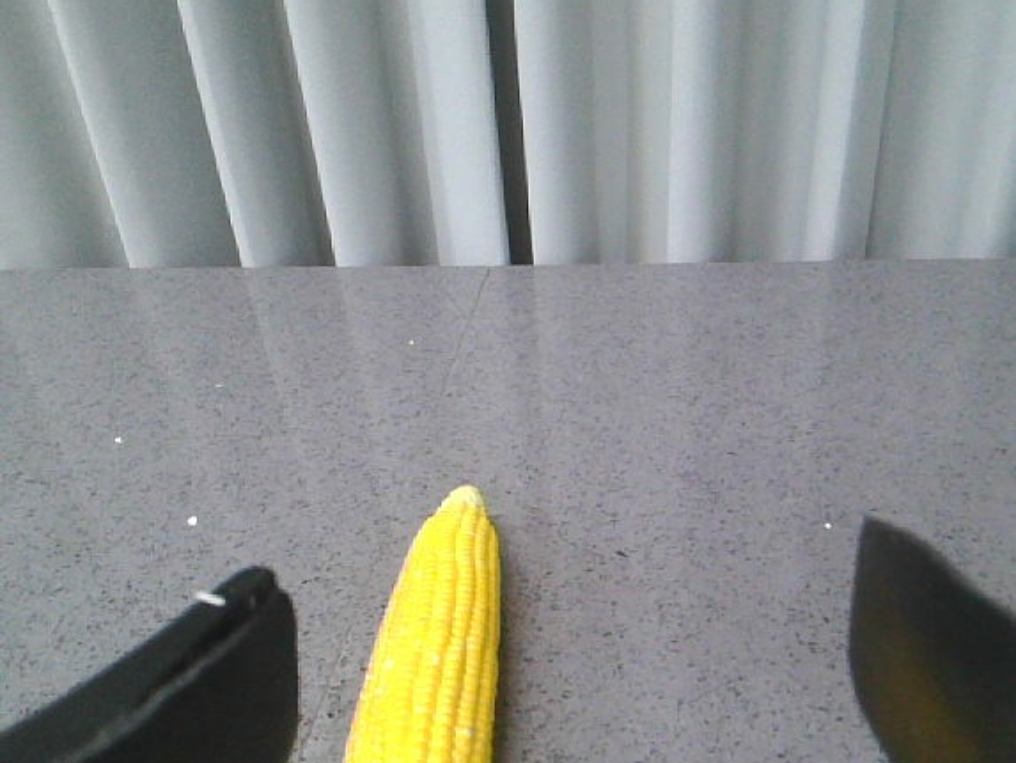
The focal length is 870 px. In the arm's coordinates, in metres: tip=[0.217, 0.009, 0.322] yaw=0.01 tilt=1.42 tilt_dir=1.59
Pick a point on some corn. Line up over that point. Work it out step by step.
Corn: pixel (429, 668)
Spot straight below the gripper: below the image
Error right in the image ≈ -0.066 m
Error up in the image ≈ 0.143 m
Image right, in the arm's axes = (cos(yaw), sin(yaw)) = (cos(0.01), sin(0.01)) = (1.000, 0.010)
Image up, in the arm's axes = (-sin(yaw), cos(yaw)) = (-0.010, 1.000)
Move = error right × image right + error up × image up = -0.066 × (1.000, 0.010) + 0.143 × (-0.010, 1.000) = (-0.067, 0.142) m
Target = tip + move = (0.217, 0.009) + (-0.067, 0.142) = (0.150, 0.151) m
Distance to move = √((-0.067)² + 0.142²) = 0.157 m
Lined up before moving (within 0.02 m)? 0.157 ≥ 0.02, so no
